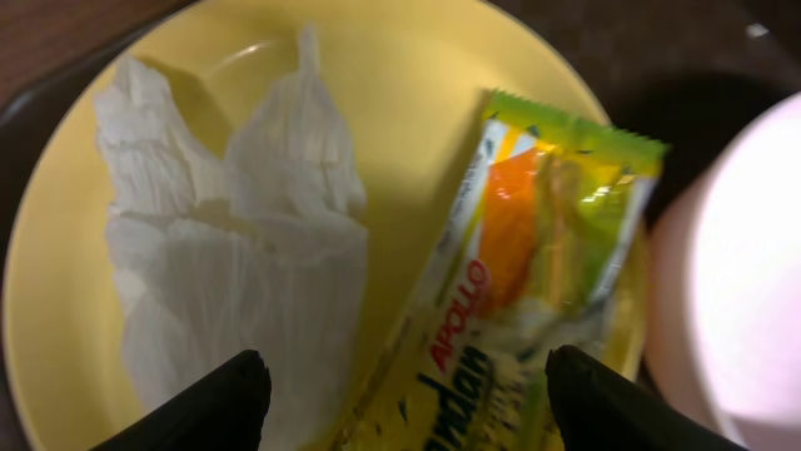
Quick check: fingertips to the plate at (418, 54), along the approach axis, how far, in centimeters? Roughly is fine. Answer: Roughly 8 centimeters
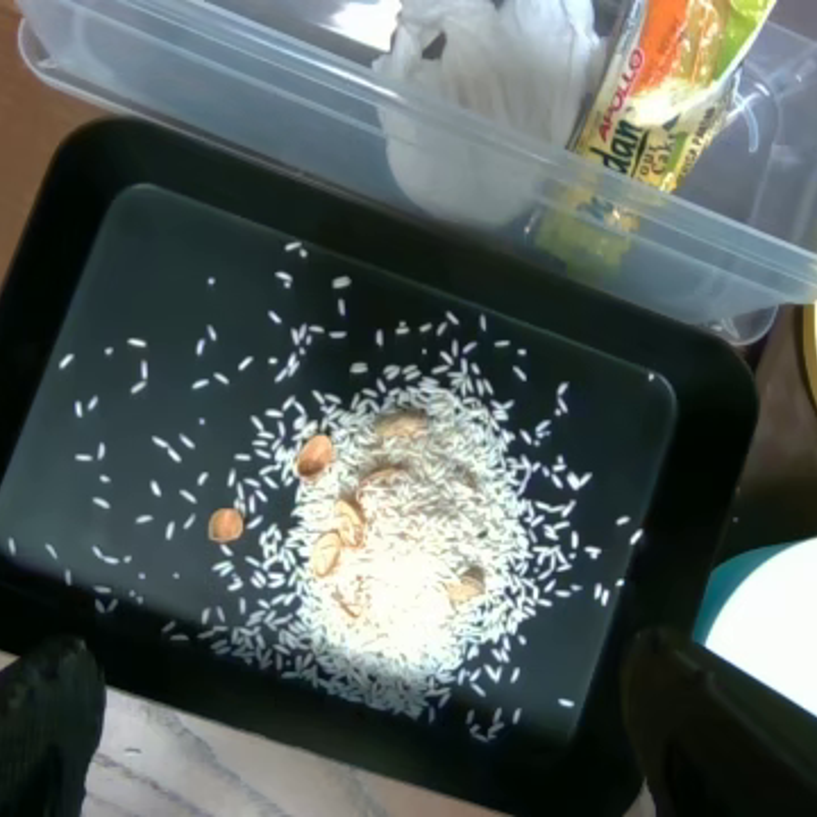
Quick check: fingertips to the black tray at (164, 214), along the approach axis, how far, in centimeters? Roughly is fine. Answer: Roughly 23 centimeters
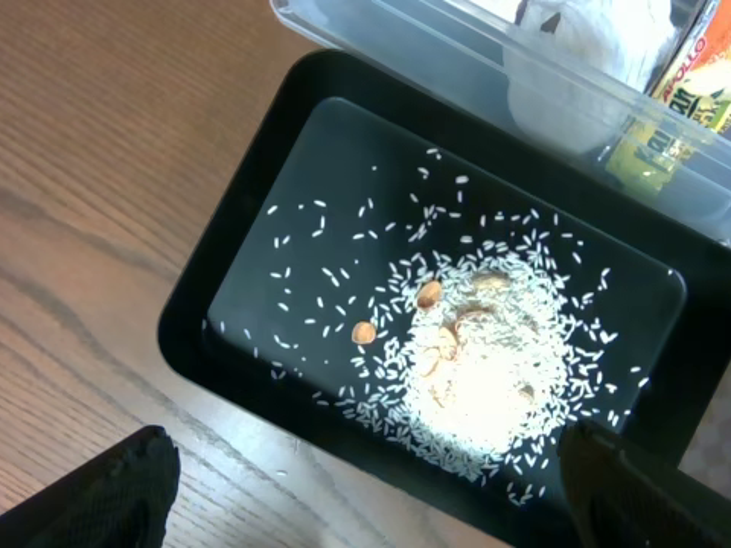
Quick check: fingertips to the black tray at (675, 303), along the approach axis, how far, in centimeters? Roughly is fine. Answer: Roughly 18 centimeters
